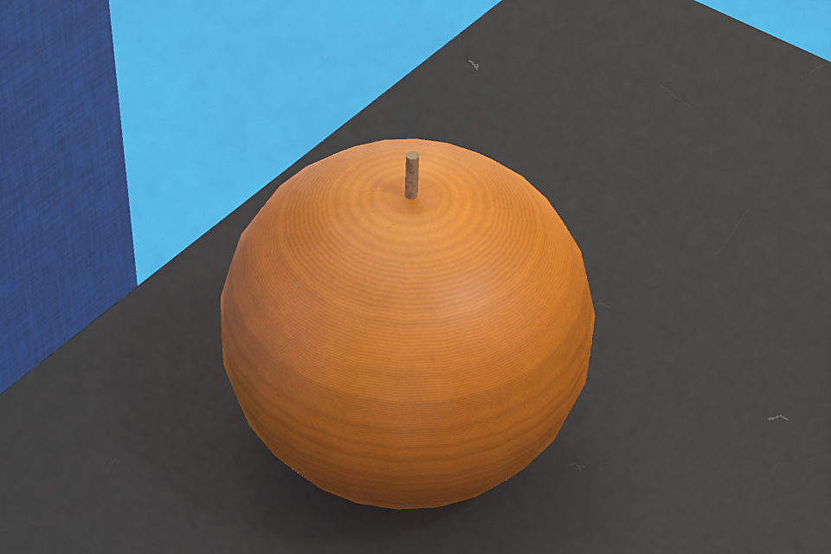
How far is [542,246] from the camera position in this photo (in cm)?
38.6

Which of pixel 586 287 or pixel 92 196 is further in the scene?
pixel 92 196

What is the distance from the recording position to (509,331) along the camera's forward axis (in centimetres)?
37.5

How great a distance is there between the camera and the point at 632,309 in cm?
46.2

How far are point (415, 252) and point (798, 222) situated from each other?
5.70 inches

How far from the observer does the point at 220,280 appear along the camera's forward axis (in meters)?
0.465

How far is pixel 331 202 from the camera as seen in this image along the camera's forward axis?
15.12 inches

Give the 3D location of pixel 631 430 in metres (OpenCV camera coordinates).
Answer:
(0.047, 0.034, 0.435)

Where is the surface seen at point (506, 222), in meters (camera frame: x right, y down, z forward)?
(0.018, -0.010, 0.384)

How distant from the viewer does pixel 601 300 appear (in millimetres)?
464

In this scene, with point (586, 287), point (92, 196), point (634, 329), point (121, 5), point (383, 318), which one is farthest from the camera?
point (121, 5)

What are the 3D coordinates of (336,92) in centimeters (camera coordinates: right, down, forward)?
(-6.8, -16.0, 172.1)

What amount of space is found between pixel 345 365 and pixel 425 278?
2.2 cm

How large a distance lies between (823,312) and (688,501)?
0.223ft

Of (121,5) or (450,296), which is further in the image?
(121,5)

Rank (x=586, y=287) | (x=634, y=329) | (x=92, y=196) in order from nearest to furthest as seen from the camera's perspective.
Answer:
(x=586, y=287) → (x=634, y=329) → (x=92, y=196)

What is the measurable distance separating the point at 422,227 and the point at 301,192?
0.092 feet

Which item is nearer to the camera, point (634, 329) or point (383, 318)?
point (383, 318)

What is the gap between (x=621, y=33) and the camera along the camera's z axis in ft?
1.762

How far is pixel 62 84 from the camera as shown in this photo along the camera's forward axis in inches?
29.46

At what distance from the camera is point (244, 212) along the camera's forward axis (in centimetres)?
48.2

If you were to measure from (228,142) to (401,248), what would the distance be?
130.9 cm

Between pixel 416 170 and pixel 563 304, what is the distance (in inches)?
1.53
